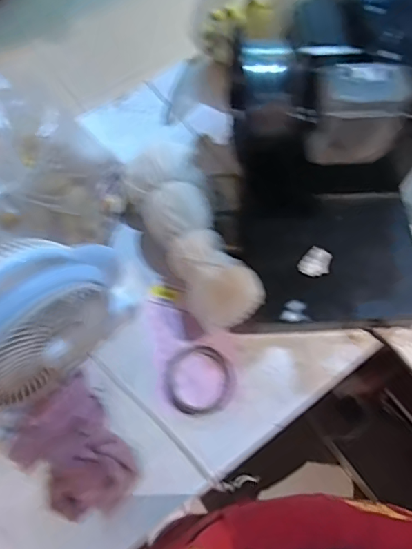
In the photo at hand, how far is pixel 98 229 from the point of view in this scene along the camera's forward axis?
0.72m

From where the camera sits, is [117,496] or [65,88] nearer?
[117,496]

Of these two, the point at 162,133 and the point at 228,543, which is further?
the point at 162,133

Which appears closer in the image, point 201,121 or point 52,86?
point 201,121

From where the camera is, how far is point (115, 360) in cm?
67.4

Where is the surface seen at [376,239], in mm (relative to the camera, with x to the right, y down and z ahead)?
(243, -51, 672)

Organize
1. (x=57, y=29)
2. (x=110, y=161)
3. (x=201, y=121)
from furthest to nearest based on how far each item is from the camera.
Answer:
(x=57, y=29) → (x=201, y=121) → (x=110, y=161)

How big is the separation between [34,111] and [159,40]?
68.5cm

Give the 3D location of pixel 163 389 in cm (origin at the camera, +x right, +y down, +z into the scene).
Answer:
(-5.9, 15.7, 65.9)

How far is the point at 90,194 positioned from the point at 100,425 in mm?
336

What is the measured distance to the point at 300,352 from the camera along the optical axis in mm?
674

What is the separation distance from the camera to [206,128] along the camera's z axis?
84.8cm

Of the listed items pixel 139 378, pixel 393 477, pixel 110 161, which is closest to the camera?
pixel 139 378

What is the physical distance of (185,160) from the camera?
69.1 cm

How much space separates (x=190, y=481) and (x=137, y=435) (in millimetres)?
89

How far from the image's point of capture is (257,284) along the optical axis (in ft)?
2.07

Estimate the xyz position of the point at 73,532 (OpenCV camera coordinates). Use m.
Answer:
(-0.166, 0.319, 0.605)

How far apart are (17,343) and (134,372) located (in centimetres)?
21.1

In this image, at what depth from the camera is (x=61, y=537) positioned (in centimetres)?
60.1

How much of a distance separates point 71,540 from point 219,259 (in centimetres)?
39.5

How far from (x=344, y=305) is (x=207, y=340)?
0.650 ft

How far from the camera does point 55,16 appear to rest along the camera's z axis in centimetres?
205.3

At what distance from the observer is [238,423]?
2.114 feet
